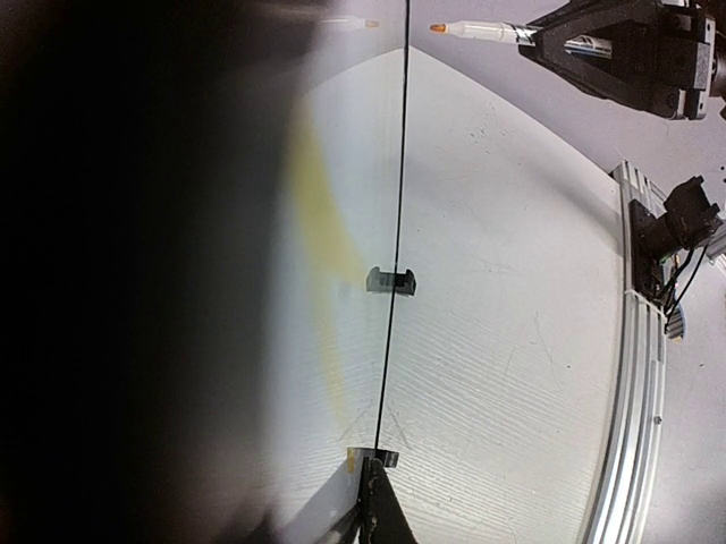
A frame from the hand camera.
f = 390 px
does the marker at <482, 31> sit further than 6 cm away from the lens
Yes.
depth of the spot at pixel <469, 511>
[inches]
~11.0 in.
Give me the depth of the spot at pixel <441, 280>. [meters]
~0.374 m.
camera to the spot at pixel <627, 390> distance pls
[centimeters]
~36.6 cm.
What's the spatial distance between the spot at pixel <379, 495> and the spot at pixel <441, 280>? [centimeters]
~31.7 cm.
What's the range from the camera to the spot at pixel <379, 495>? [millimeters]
~69 mm.
